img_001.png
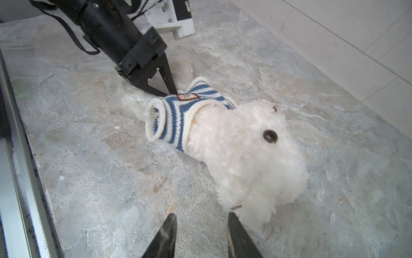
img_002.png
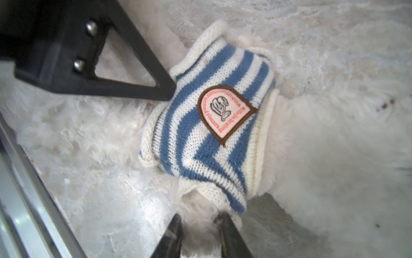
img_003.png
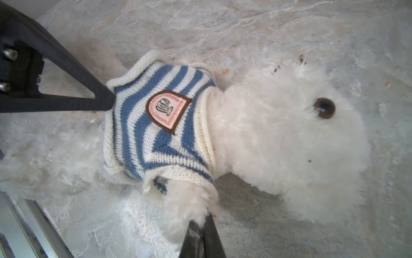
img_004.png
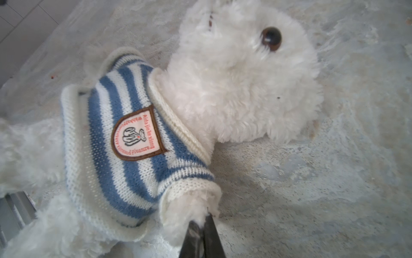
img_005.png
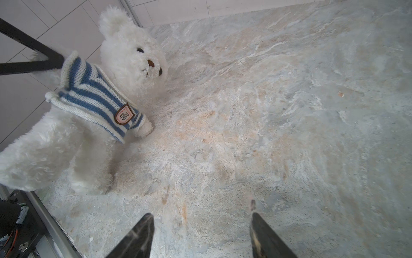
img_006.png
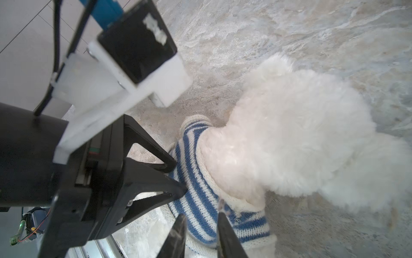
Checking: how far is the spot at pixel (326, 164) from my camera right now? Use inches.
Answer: Depth: 4.1 inches.
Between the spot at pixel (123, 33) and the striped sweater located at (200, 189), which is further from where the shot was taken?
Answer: Farther: the striped sweater located at (200, 189)
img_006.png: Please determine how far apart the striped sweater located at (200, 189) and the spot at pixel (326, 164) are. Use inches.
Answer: roughly 4.1 inches
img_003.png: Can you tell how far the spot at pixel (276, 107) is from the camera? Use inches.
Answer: The depth is 4.1 inches.
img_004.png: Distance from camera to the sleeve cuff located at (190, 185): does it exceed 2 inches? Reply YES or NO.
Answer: YES.
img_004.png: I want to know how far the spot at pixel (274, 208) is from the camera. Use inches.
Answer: Roughly 5.3 inches from the viewpoint.
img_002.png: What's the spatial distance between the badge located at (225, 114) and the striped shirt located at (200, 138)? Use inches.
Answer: 1.0 inches
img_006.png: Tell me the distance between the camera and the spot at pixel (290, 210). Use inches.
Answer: I'd say 7.1 inches.
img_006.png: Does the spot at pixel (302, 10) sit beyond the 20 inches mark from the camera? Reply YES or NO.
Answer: NO.
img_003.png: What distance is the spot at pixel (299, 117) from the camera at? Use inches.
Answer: Approximately 4.0 inches.
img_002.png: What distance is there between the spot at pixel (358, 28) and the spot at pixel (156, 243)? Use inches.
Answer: My estimate is 15.3 inches.
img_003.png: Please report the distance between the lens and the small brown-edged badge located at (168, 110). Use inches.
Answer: About 5.0 inches from the camera.
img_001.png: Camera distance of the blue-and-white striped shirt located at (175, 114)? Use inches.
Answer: It's 7.2 inches away.
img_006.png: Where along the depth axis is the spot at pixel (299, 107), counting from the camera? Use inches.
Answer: About 4.7 inches from the camera.
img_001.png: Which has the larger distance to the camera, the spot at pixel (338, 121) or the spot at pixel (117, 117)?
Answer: The spot at pixel (338, 121) is further.
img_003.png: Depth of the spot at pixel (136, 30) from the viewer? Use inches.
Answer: Roughly 12.8 inches.
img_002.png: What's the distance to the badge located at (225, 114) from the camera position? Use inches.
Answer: It's roughly 4.3 inches from the lens.
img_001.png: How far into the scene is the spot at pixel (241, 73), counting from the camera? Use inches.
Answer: About 15.6 inches.
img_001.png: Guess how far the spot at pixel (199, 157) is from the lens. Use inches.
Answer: Roughly 7.5 inches from the viewpoint.
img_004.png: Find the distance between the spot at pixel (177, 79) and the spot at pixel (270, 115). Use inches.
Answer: 3.1 inches or so.
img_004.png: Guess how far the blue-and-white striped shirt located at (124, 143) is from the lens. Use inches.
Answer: The camera is 4.0 inches from the blue-and-white striped shirt located at (124, 143).
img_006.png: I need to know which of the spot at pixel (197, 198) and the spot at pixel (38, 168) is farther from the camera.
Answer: I think the spot at pixel (197, 198).
